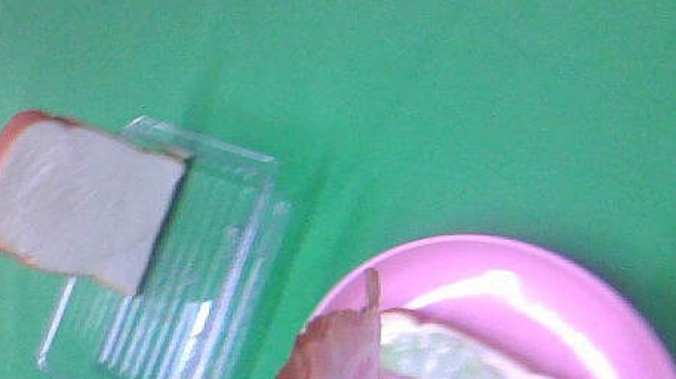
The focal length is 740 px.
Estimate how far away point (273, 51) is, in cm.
51.5
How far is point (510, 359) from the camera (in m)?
0.380
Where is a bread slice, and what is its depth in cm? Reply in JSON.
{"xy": [73, 199], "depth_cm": 47.3}
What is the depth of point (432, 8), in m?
0.457
